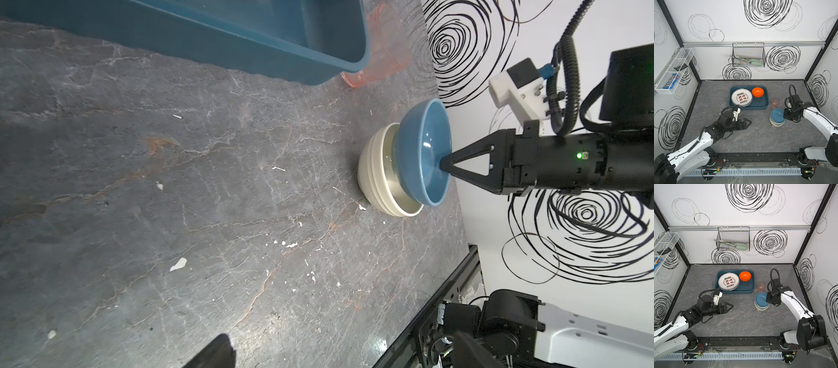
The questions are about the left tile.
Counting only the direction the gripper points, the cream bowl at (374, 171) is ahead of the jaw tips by 211 mm.
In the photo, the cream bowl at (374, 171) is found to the right of the gripper.
